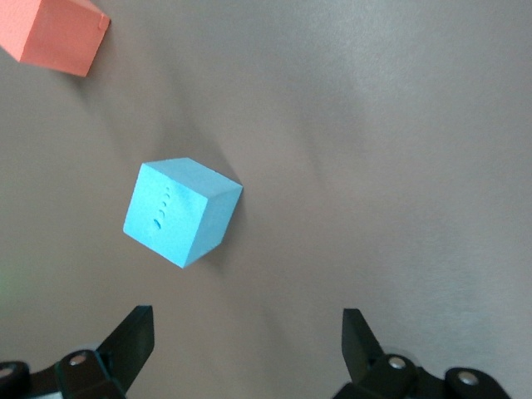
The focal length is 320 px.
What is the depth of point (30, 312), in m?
0.395
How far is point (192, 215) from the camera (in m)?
0.227
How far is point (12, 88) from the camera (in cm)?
33.3
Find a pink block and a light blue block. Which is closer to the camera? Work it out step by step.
Pink block: at (48, 33), depth ≈ 25.1 cm
Light blue block: at (184, 203), depth ≈ 22.7 cm
Compare the depths: 22.7 < 25.1
Closer to the camera: light blue block
